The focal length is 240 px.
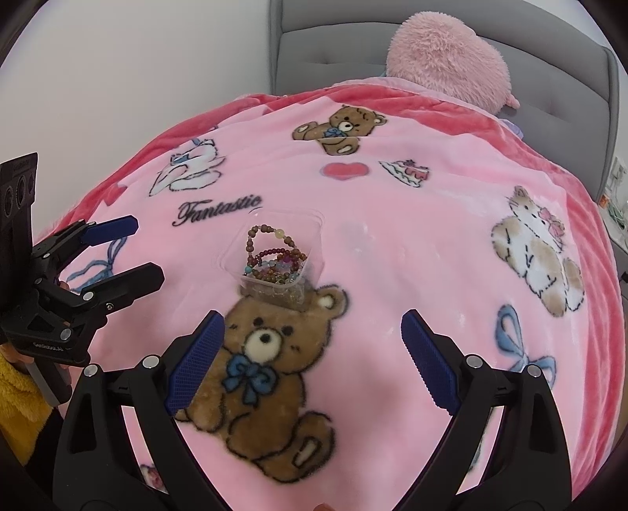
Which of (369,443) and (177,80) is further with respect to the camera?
(177,80)

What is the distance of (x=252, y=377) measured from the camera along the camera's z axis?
8.19 inches

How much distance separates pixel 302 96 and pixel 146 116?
1.944ft

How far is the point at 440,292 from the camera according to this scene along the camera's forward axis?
0.241m

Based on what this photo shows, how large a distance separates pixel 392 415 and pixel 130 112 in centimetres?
106.2

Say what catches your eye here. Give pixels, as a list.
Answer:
- bracelets (272,259)

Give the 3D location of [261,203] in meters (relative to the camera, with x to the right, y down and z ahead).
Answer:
(-0.080, -0.072, 0.378)

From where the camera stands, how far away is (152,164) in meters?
0.528

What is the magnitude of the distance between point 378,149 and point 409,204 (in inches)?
7.10

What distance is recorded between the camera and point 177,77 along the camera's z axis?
2.174ft

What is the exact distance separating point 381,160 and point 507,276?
1.042 feet

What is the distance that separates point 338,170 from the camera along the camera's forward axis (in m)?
0.416

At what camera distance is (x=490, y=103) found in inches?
18.34

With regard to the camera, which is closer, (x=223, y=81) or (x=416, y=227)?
(x=416, y=227)

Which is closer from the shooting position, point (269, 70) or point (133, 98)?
point (133, 98)

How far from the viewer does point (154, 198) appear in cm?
42.6

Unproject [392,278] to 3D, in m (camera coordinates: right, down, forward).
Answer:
(0.093, 0.035, 0.266)

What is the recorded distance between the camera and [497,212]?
31.0 cm
